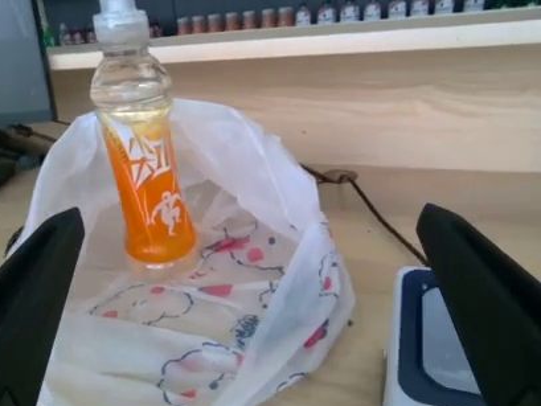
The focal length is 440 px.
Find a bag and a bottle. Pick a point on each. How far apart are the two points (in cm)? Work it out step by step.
Bag: at (180, 349), depth ≈ 32.5 cm
Bottle: at (131, 81), depth ≈ 34.1 cm
Difference in the image plane ≈ 21.1 cm
Depth difference = 34.1 - 32.5 = 1.6 cm
Total distance = sqrt(difference in the image plane^2 + depth difference^2) = sqrt(21.1^2 + 1.6^2) = 21.2 cm
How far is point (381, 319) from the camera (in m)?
0.33
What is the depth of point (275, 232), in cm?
44.7
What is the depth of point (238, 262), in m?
0.42
